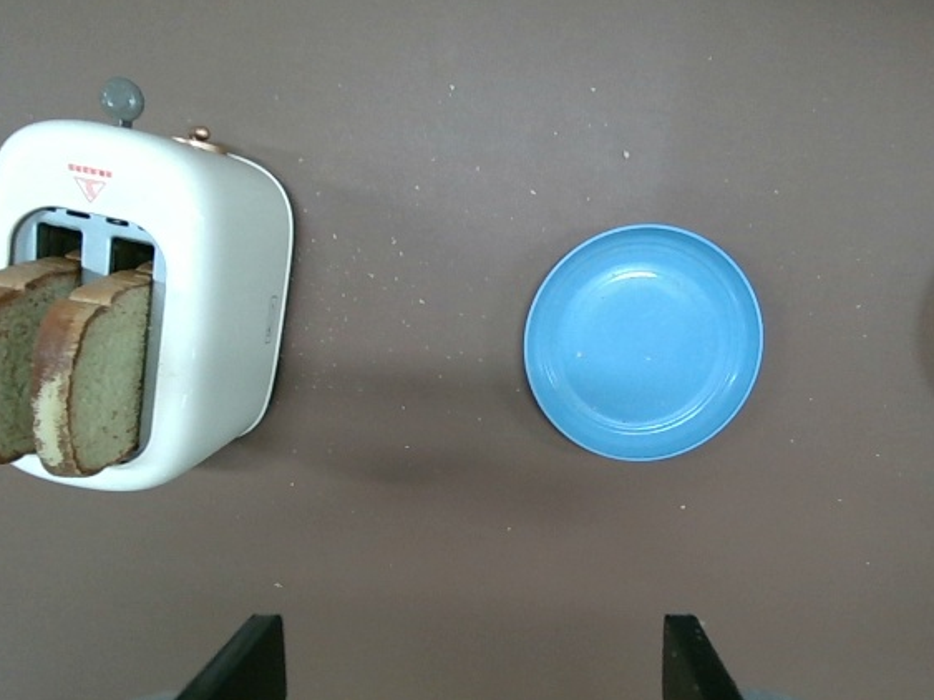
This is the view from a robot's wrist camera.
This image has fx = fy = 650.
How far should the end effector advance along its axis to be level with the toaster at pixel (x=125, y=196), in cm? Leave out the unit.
21.2
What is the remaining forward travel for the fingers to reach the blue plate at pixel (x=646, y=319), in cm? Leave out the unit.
38.8
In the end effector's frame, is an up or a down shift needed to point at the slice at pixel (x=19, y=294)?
up
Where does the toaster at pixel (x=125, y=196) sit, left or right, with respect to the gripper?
left
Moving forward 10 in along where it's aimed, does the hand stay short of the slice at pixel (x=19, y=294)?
no
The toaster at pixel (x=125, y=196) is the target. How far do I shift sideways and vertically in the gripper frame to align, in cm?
21.3 left and 15.2 up
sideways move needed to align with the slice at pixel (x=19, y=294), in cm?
24.9 left
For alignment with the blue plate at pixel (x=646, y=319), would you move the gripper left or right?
right
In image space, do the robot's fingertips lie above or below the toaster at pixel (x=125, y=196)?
below
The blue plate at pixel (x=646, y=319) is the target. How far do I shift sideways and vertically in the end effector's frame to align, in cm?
11.9 right and 8.4 up
